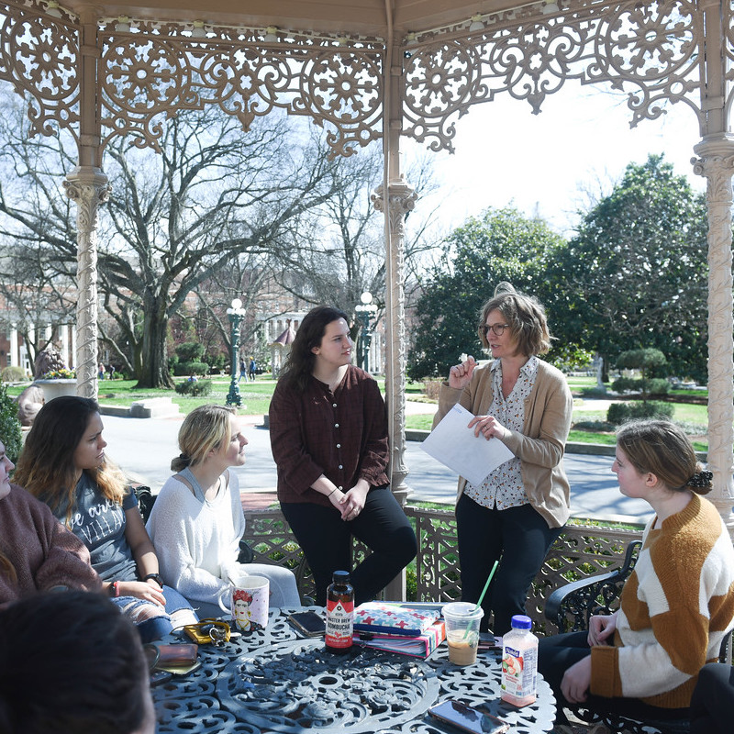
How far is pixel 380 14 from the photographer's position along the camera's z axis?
3613 mm

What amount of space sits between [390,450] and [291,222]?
19148mm

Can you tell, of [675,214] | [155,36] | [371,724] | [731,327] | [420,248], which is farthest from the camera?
[420,248]

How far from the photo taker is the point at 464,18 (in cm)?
350

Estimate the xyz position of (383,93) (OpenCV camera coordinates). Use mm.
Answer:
(91, -1474, 3721)

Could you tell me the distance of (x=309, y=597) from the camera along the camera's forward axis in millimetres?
3615

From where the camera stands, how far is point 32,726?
26.1 inches

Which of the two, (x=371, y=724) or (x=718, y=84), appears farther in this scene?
(x=718, y=84)

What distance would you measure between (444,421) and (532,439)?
0.38 m

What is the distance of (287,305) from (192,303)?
699 centimetres

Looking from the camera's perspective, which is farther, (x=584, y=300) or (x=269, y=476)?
(x=584, y=300)

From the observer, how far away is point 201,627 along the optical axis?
2066mm

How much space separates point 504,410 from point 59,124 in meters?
2.58

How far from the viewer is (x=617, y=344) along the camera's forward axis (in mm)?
15734

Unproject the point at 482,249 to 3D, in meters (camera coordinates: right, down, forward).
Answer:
(2.81, -2.88, 16.89)

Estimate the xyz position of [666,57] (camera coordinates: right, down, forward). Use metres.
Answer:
(1.36, -1.40, 3.13)

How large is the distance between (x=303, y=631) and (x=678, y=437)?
128 centimetres

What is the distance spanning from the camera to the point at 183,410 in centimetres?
2009

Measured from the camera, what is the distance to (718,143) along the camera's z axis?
3.01 metres

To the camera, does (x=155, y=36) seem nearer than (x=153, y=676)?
No

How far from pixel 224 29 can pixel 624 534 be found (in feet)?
10.4

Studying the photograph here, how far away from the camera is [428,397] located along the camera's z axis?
64.4 feet

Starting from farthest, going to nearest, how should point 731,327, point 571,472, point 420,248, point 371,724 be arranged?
point 420,248 → point 571,472 → point 731,327 → point 371,724
